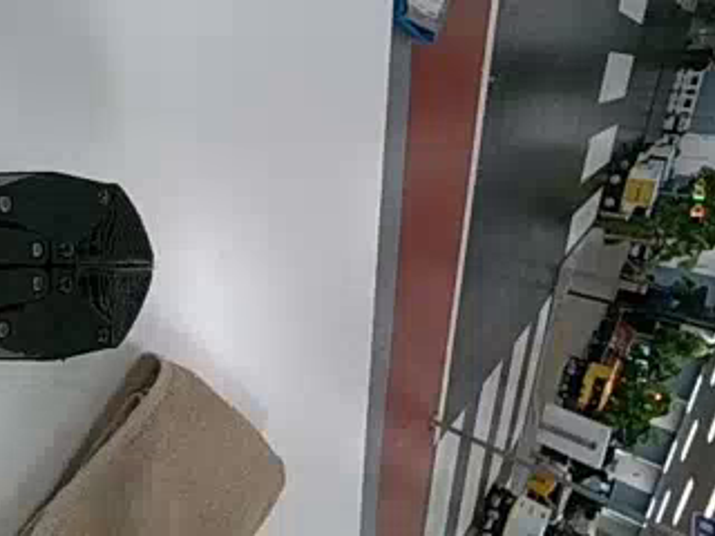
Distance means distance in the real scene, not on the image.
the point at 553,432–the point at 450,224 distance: 214 inches
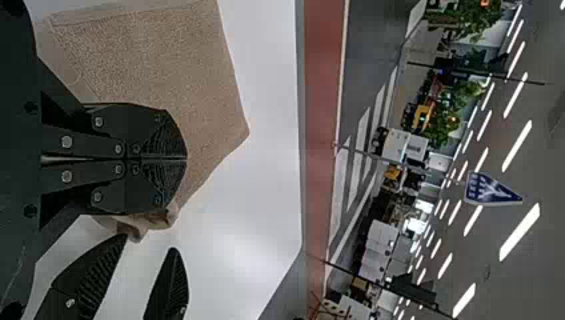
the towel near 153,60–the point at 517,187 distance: 259 inches
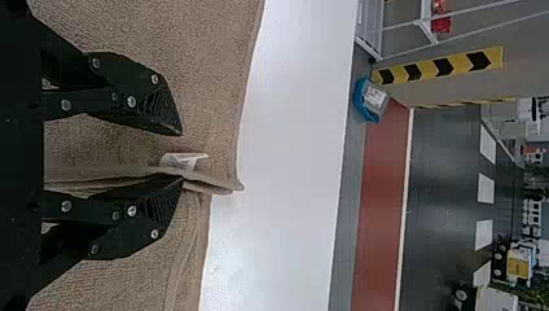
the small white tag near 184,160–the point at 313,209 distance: 8 inches
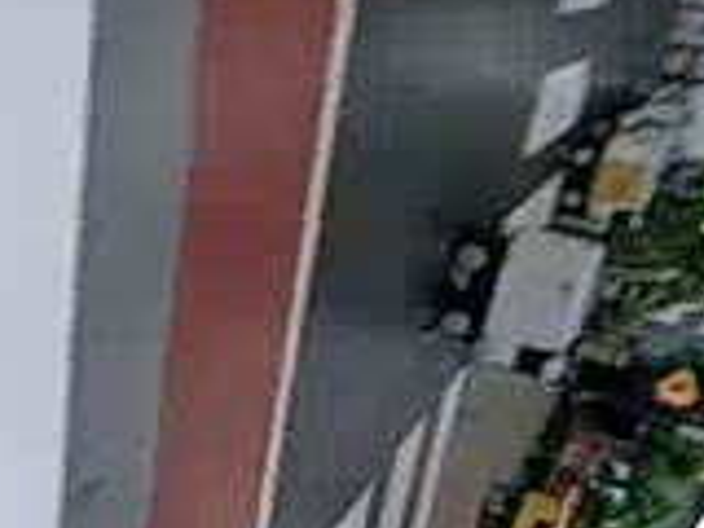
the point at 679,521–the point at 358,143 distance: 508 inches
